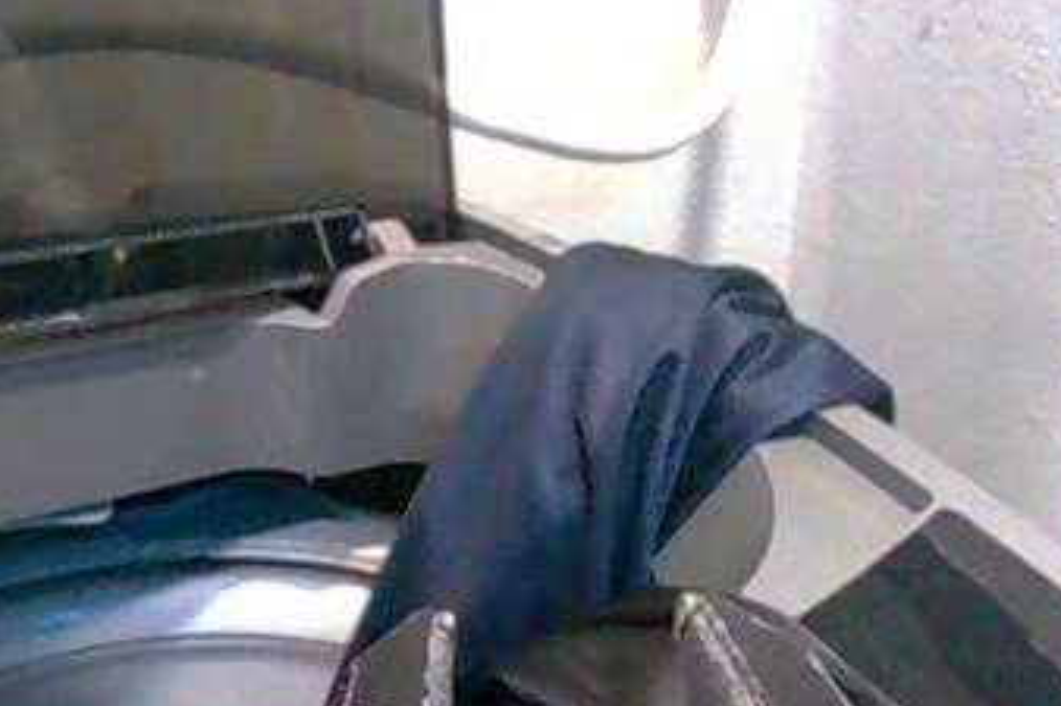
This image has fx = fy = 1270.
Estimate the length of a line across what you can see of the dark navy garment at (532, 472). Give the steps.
Real size: about 16.9 cm
Endpoints: (381, 580), (780, 296)
Size in pixels = sqrt((780 - 381)^2 + (580 - 296)^2) = 490 px
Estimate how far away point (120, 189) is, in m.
0.495
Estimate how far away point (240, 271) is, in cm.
51.0
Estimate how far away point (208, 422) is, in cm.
51.4
